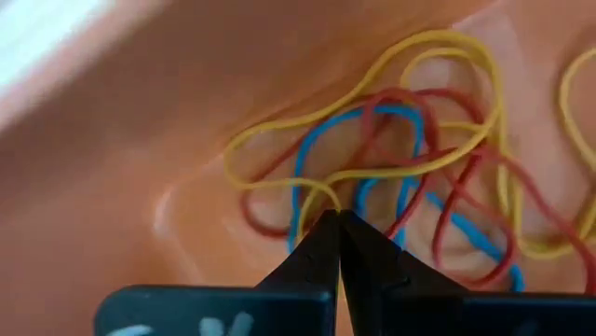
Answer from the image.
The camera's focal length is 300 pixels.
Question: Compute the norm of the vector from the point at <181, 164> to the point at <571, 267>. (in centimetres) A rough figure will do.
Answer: approx. 16 centimetres

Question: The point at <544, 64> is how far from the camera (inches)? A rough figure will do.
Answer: approx. 4 inches

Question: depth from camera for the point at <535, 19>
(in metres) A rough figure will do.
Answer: approx. 0.09 metres

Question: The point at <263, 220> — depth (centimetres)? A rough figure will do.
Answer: approx. 12 centimetres

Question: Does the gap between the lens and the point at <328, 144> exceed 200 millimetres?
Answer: no

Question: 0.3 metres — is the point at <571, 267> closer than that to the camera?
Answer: yes

